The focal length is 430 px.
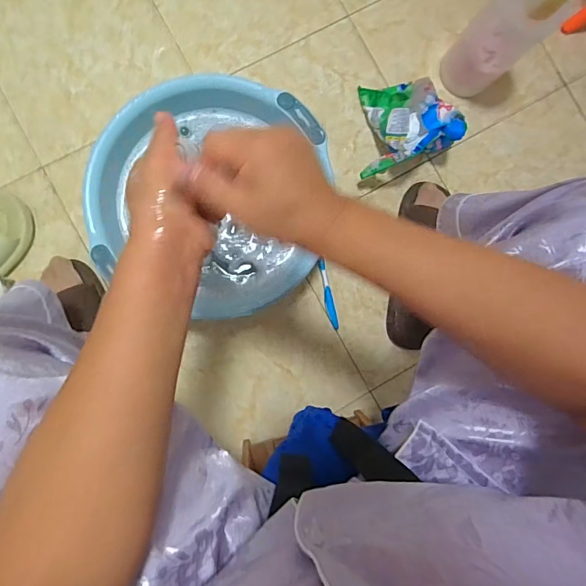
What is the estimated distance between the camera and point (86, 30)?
733 mm

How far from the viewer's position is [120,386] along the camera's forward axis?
281 mm

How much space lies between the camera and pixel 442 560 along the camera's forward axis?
237 millimetres

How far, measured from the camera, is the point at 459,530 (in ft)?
0.810

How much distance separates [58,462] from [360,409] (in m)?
0.596

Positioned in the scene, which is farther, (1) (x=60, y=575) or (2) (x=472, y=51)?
(2) (x=472, y=51)

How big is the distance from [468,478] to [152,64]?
2.582 feet

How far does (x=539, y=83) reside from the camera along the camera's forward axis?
0.804m

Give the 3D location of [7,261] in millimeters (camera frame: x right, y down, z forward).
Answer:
(-489, -58, 730)

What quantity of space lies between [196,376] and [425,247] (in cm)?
56.7

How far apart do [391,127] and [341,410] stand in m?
0.498

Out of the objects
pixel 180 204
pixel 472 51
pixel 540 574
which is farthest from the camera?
pixel 472 51

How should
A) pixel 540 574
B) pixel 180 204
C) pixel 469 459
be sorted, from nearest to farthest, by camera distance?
pixel 540 574 < pixel 180 204 < pixel 469 459

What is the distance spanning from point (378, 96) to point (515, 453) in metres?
0.617

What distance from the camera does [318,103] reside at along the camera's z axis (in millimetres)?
758

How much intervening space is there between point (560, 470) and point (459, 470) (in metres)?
0.075

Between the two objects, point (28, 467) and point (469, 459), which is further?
point (469, 459)

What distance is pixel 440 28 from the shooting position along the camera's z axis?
796mm

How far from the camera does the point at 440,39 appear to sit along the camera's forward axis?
0.793 metres

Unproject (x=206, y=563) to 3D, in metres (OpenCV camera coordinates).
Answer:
(-0.066, 0.203, 0.345)

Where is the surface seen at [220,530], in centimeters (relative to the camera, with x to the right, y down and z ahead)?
(-5.9, 18.9, 36.4)

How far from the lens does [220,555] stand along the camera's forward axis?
364mm

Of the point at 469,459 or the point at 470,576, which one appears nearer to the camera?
the point at 470,576
